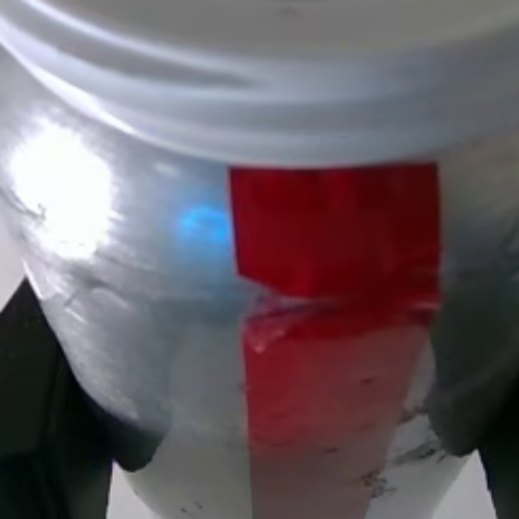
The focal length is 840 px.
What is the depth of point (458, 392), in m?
0.074
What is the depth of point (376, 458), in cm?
7.9
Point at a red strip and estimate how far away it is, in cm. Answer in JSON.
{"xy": [344, 240], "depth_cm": 5.6}
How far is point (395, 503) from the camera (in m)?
0.092
